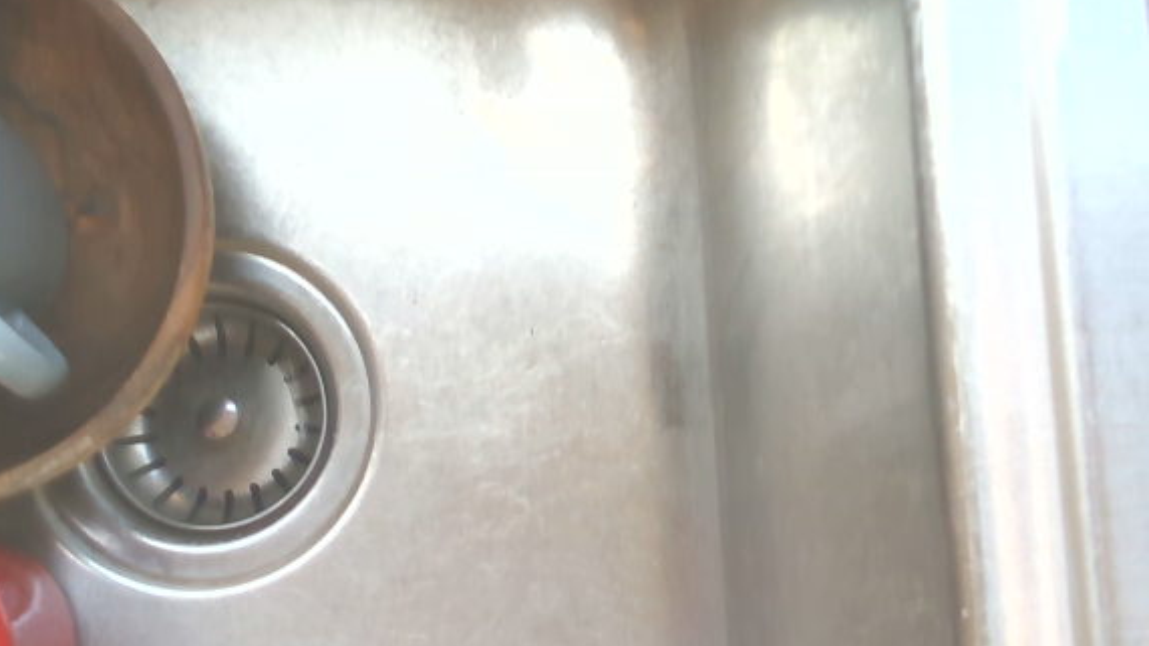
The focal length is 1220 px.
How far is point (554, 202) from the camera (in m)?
0.404
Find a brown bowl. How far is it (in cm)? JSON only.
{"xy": [37, 37], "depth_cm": 38.6}
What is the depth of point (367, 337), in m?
0.405
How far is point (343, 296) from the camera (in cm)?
40.5
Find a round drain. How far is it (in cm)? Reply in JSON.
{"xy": [226, 447], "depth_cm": 40.6}
